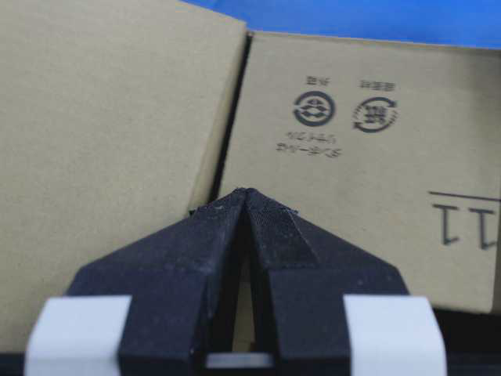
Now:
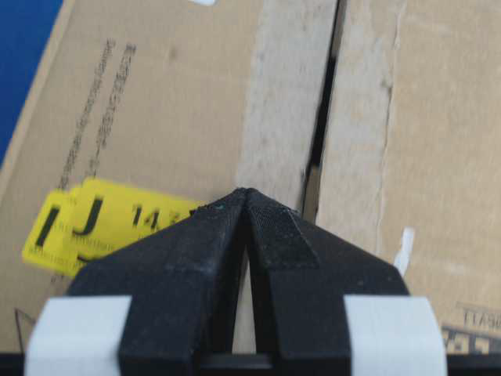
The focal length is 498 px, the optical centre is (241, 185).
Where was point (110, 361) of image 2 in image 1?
on the gripper
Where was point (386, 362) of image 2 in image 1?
on the gripper
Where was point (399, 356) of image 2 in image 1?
on the gripper
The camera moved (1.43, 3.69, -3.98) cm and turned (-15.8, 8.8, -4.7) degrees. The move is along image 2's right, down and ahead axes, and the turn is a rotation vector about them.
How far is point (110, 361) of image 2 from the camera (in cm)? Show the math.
In image 1: it moves with the camera, so can't triangulate
Estimated depth ≈ 6.3 cm
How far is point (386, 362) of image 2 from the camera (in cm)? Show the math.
In image 1: it moves with the camera, so can't triangulate
Estimated depth ≈ 6.4 cm
